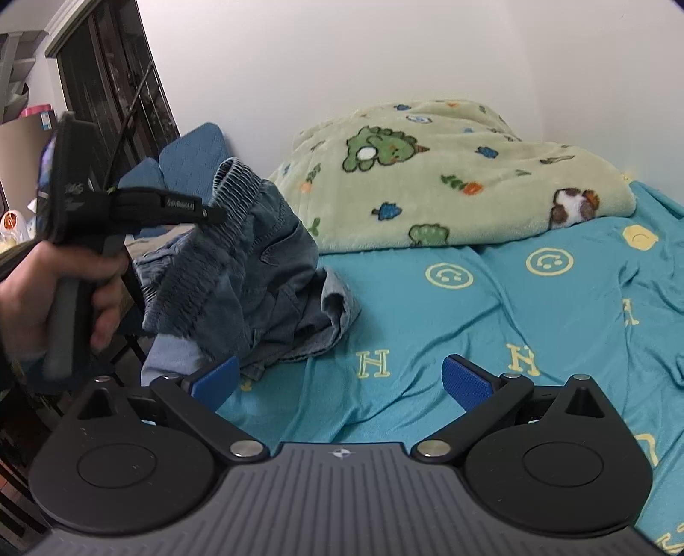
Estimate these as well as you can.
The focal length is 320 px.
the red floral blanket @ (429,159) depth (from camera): not in the image
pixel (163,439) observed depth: 5.3 cm
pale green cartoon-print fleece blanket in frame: yes
